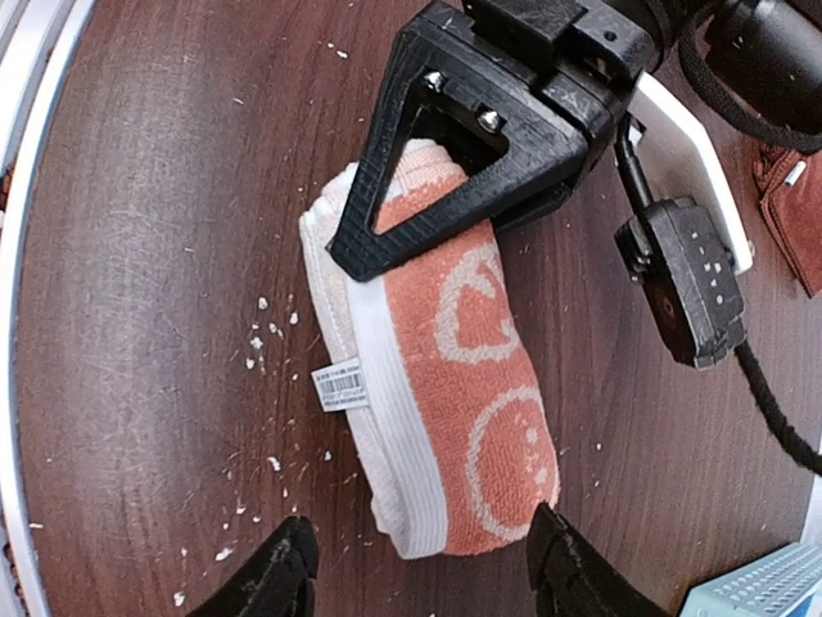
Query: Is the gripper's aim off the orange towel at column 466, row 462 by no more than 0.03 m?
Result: Yes
